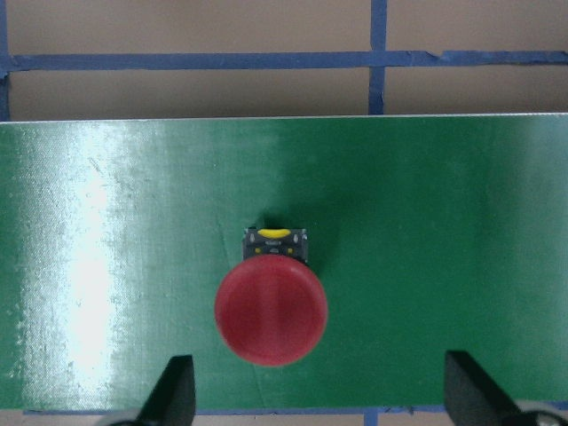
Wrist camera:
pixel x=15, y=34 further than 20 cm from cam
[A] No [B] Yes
B
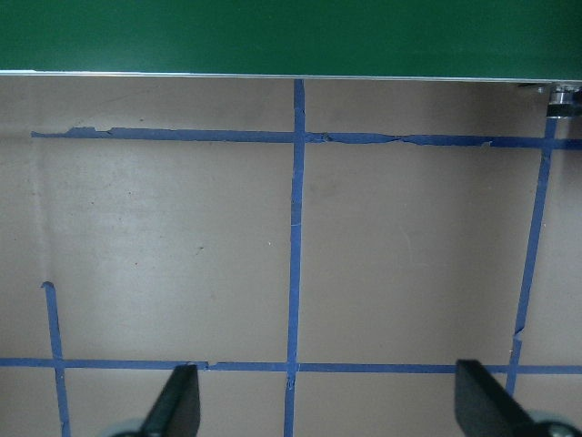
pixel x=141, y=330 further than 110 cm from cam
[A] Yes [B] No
B
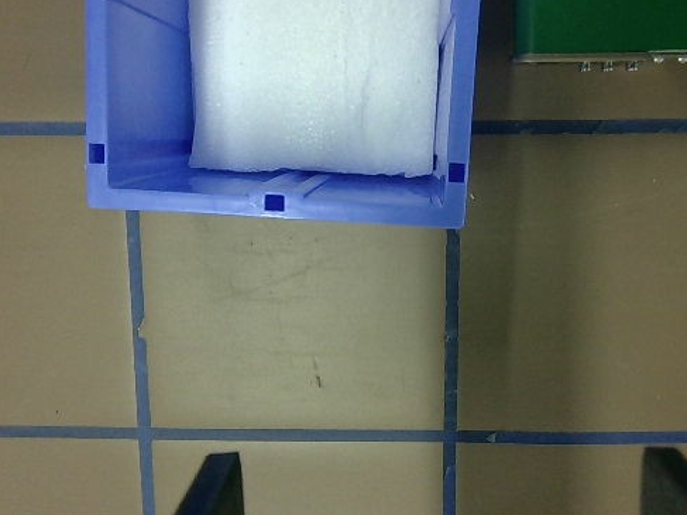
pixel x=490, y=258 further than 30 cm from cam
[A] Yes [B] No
A
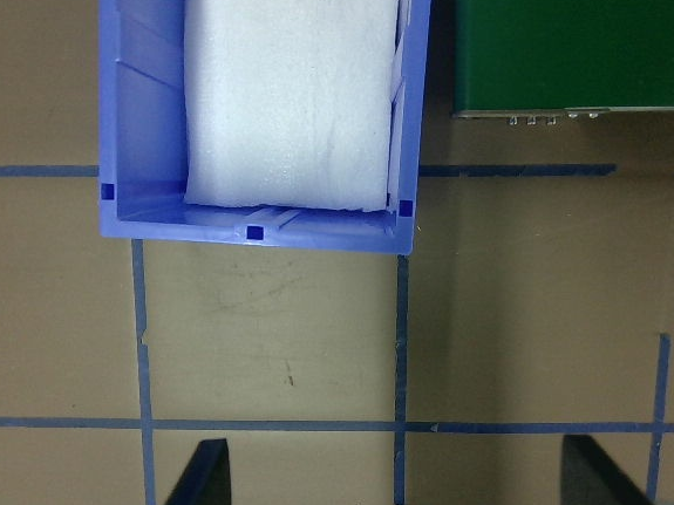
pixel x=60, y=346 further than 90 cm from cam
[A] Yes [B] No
B
